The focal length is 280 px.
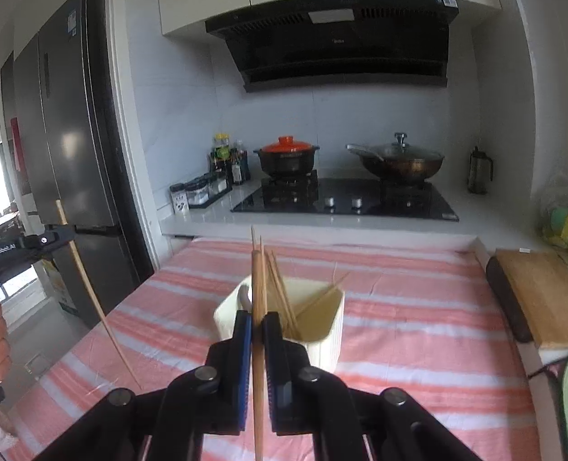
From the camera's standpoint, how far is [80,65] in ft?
2.255

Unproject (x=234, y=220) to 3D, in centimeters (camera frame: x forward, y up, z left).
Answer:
(88.1, 3.3, 15.9)

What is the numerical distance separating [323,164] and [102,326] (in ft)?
3.626

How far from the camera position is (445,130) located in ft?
3.408

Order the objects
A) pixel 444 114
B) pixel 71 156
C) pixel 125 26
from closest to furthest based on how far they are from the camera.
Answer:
pixel 125 26
pixel 71 156
pixel 444 114

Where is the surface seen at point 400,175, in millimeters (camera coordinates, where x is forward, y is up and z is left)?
(835, 178, -379)

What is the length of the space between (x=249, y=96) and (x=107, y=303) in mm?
1279

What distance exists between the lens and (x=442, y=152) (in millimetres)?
1078

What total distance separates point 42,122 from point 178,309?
1.178 m

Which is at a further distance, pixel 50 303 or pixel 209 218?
pixel 50 303

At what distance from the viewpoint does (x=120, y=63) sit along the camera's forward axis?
26.10 inches

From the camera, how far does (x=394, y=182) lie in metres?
0.886

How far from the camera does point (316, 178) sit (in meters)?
1.111

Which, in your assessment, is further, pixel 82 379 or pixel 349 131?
pixel 349 131

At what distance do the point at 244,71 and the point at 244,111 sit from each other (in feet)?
0.779

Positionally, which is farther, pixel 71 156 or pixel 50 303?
pixel 50 303

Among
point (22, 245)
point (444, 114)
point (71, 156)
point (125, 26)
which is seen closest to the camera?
point (22, 245)

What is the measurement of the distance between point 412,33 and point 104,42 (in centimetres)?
107.9

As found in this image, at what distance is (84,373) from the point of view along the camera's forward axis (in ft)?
1.229

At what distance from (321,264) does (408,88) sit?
908 millimetres

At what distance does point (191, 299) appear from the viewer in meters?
0.593

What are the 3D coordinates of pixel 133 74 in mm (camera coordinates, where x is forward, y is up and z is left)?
(733, 538, 488)

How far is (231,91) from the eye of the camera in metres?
1.245
